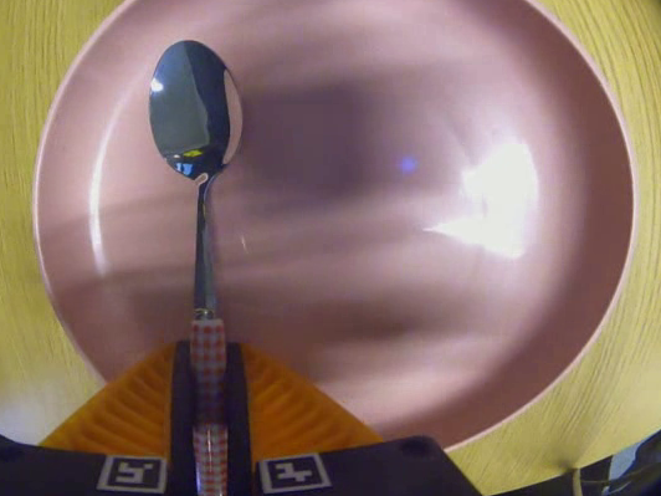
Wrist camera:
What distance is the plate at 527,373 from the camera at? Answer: 0.123 metres.
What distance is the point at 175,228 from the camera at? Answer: 0.143 metres.
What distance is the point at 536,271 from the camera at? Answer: 0.129 metres.
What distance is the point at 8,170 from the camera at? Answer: 0.155 metres.
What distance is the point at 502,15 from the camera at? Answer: 0.107 metres.
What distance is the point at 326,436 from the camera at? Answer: 0.093 metres.
